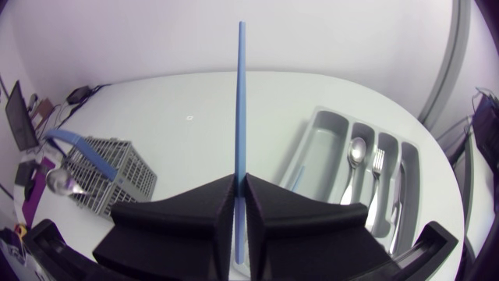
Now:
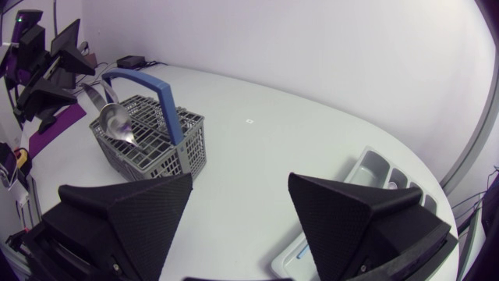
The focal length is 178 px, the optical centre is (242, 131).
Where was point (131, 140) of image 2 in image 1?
[78, 190]
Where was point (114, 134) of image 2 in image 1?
[63, 192]
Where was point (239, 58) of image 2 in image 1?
[169, 54]
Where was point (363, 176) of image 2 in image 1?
[322, 137]
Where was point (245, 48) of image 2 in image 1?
[171, 42]
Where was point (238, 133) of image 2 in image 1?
[180, 134]
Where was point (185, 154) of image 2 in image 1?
[128, 182]
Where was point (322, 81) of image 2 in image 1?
[257, 48]
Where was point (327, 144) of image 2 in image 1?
[275, 114]
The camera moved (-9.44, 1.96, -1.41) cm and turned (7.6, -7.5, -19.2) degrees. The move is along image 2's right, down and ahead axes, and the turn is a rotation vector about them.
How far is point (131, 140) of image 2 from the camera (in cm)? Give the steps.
Same point in image 1: (78, 190)
Lens distortion: too large to triangulate
Depth by eye ~ 21.5 cm
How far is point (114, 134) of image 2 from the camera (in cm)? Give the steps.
Same point in image 1: (63, 192)
Lens distortion: too large to triangulate
Depth by eye ~ 18.7 cm
